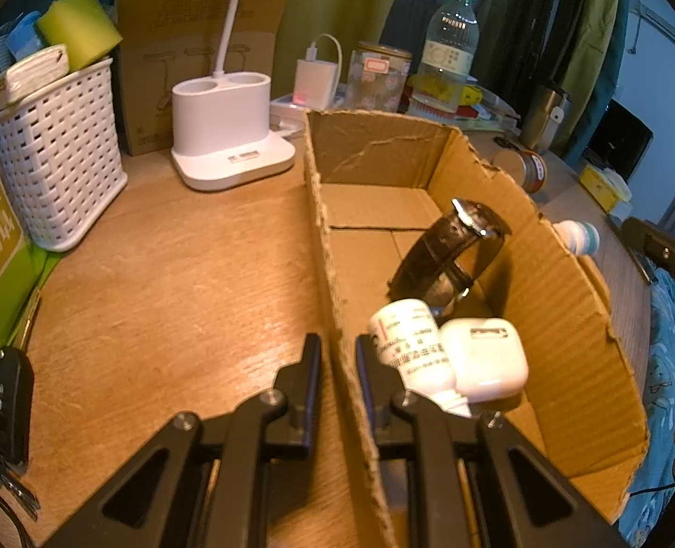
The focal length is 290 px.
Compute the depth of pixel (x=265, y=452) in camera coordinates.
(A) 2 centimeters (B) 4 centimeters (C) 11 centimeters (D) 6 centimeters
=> D
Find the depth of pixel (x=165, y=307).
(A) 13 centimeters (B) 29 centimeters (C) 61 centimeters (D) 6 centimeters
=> A
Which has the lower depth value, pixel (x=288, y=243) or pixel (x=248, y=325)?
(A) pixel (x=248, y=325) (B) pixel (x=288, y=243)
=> A
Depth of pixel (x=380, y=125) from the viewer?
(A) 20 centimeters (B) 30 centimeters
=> A
